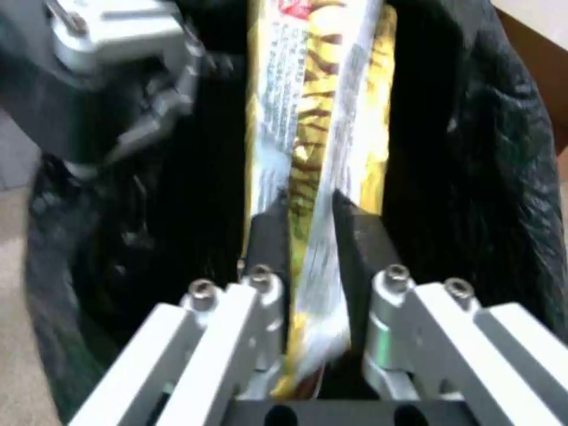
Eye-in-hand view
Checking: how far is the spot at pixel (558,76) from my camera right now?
77.8 cm.

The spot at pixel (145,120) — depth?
16.6 cm.

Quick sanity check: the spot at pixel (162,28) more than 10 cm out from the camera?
Yes.

